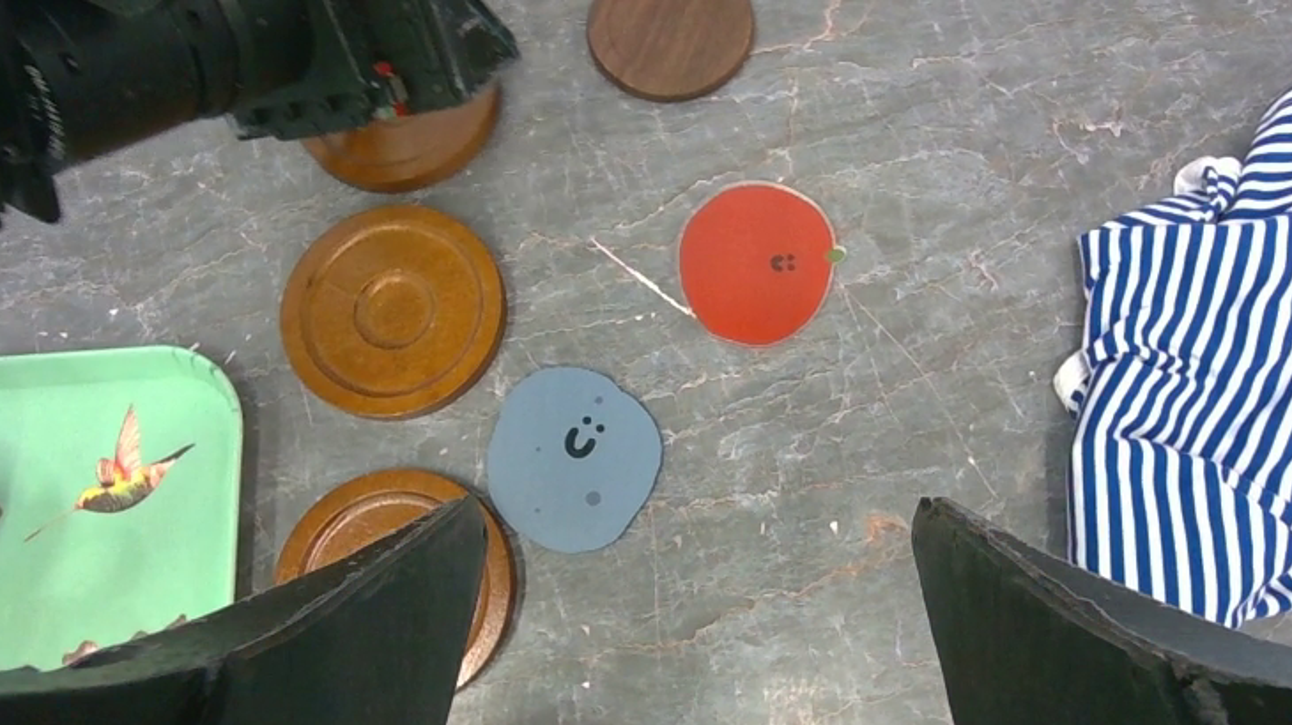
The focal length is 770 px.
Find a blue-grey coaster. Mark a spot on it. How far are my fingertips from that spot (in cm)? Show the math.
Where the fingertips would meet: at (696, 513), depth ≈ 15.0 cm
Blue-grey coaster: at (574, 446), depth ≈ 36.4 cm
Forward = object depth - fingertip depth = 36.4 - 15.0 = 21.4 cm
Right of the fingertips ≈ -6.0 cm
Down from the fingertips ≈ -0.7 cm
Total distance = √(forward² + right² + down²) = √(21.4² + (-6.0)² + (-0.7)²) = 22.2 cm
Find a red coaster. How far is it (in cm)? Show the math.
Location: (756, 251)
Edge pixels: (718, 336), (792, 189)
Apparent size = √((792 - 718)² + (336 - 189)²) = 165 px
True size ≈ 8.7 cm
Depth = focal length · true size / apparent size = 770 · 8.7 / 165 = 40.6 cm
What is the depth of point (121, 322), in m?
0.385
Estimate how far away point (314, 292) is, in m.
0.376
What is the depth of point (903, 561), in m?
0.353
